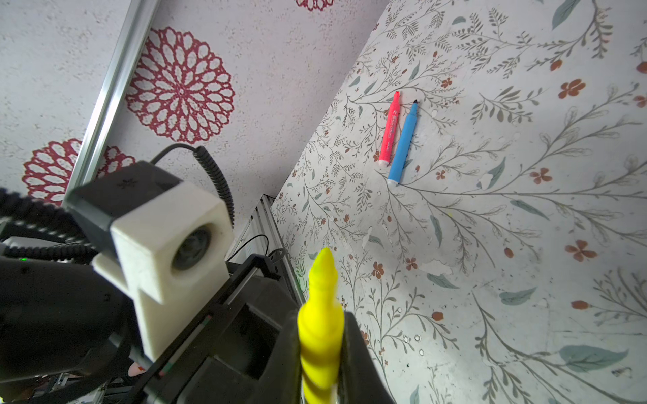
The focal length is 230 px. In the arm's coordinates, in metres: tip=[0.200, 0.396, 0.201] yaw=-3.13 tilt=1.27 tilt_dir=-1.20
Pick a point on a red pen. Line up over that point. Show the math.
Red pen: pixel (394, 110)
Where the gripper would land: (480, 347)
Gap right in the image ~ 0.002 m
Gap up in the image ~ 0.289 m
Image right, in the arm's axes = (cos(yaw), sin(yaw)) = (cos(-3.13), sin(-3.13)) = (-1.000, -0.012)
Image up, in the arm's axes = (-sin(yaw), cos(yaw)) = (0.012, -1.000)
Move = gap right * image right + gap up * image up = 0.002 * (-1.000, -0.012) + 0.289 * (0.012, -1.000) = (0.001, -0.289) m
Goal = tip + move = (0.200, 0.396) + (0.001, -0.289) = (0.201, 0.107) m
Length of the move = sqrt(0.001**2 + (-0.289)**2) = 0.289 m
Lined up already (within 0.02 m)? 0.289 >= 0.02, so no
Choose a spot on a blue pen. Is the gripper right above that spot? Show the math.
Blue pen: pixel (412, 118)
Where the gripper would land: (480, 347)
Gap right in the image ~ 0.021 m, after correcting for the viewing angle (in raw pixels, the point is left of the landing spot)
Gap up in the image ~ 0.252 m
Image right, in the arm's axes = (cos(yaw), sin(yaw)) = (cos(-3.13), sin(-3.13)) = (-1.000, -0.012)
Image up, in the arm's axes = (-sin(yaw), cos(yaw)) = (0.012, -1.000)
Move = gap right * image right + gap up * image up = 0.021 * (-1.000, -0.012) + 0.252 * (0.012, -1.000) = (-0.018, -0.252) m
Goal = tip + move = (0.200, 0.396) + (-0.018, -0.252) = (0.182, 0.144) m
Length of the move = sqrt((-0.018)**2 + (-0.252)**2) = 0.253 m
Lined up (within 0.02 m)? 0.253 >= 0.02, so no
